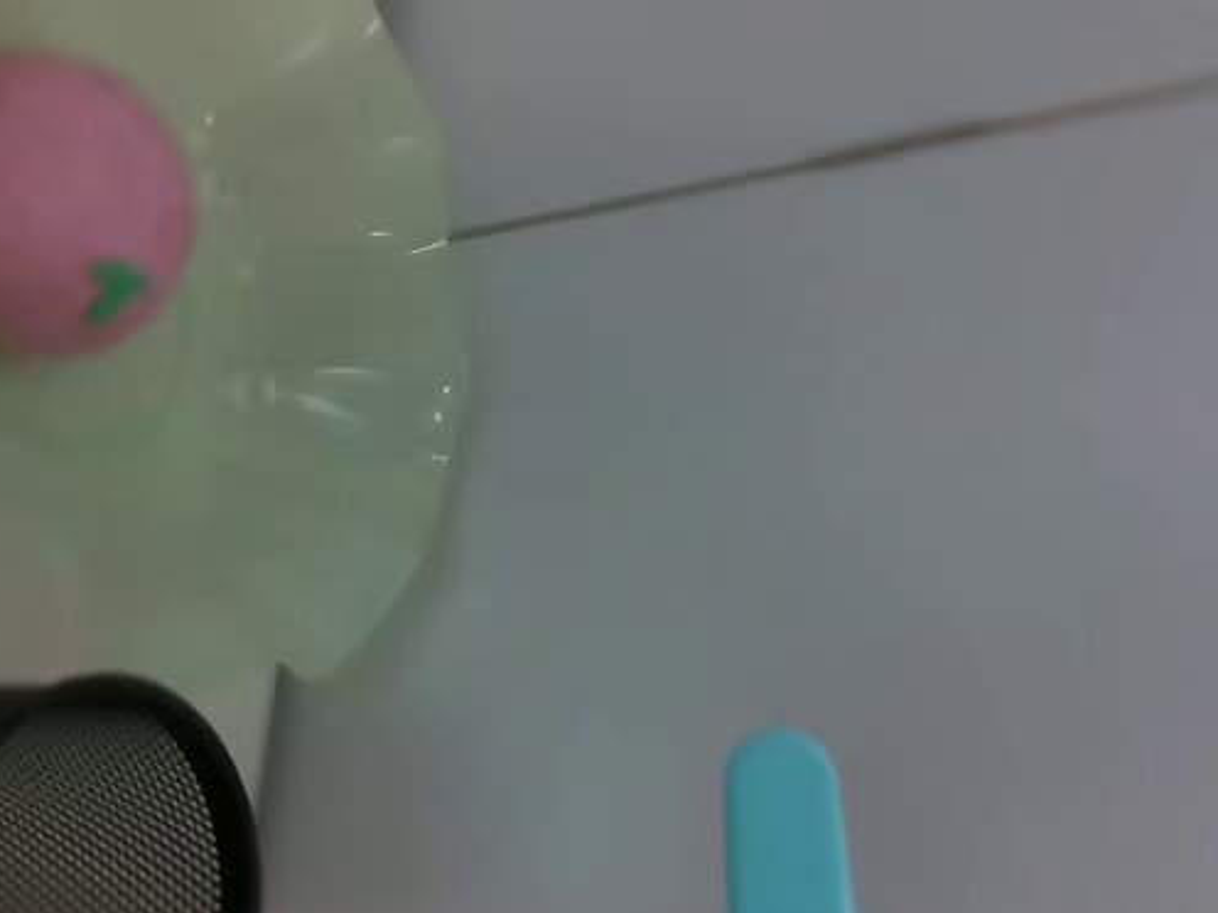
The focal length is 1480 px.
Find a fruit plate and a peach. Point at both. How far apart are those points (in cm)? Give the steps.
Fruit plate: at (288, 465), depth ~ 41.9 cm
Peach: at (45, 202), depth ~ 31.0 cm
Offset in the image plane ~ 5.9 cm
Depth offset = 41.9 - 31.0 = 10.9 cm
Straight-line distance = sqrt(offset in the image plane**2 + depth offset**2) = sqrt(5.9**2 + 10.9**2) = 12.4 cm
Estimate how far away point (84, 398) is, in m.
0.381
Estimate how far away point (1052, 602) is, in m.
0.359
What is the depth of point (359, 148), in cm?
42.9
